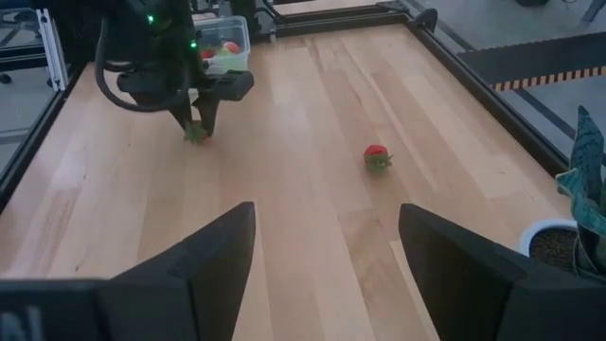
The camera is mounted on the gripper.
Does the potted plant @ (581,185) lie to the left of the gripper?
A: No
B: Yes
A

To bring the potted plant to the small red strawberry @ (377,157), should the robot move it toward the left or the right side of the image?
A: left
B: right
A

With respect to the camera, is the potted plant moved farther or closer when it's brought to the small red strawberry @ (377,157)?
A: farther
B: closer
A

